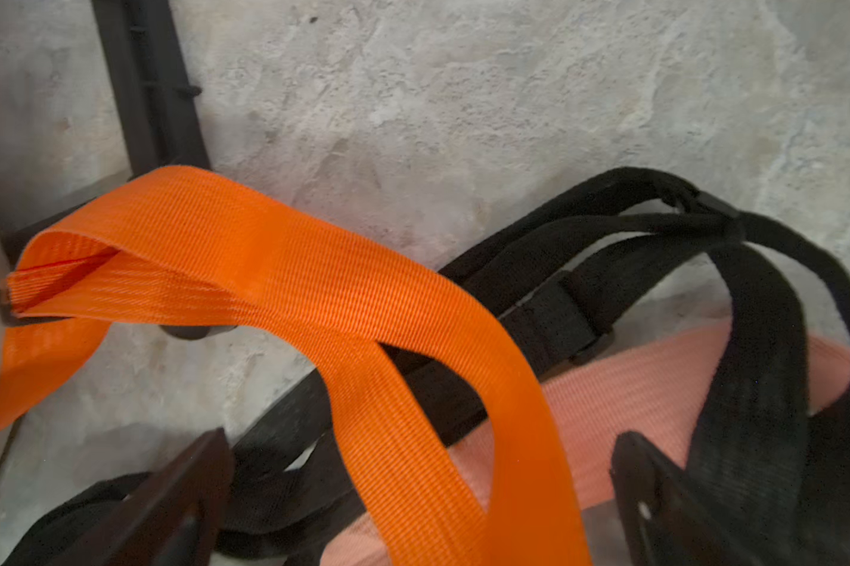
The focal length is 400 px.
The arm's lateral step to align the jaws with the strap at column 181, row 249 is 9.3 centimetres to the left.
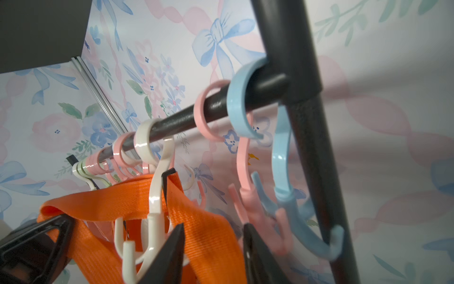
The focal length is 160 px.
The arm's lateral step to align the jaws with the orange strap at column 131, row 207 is 9.7 centimetres to the left.
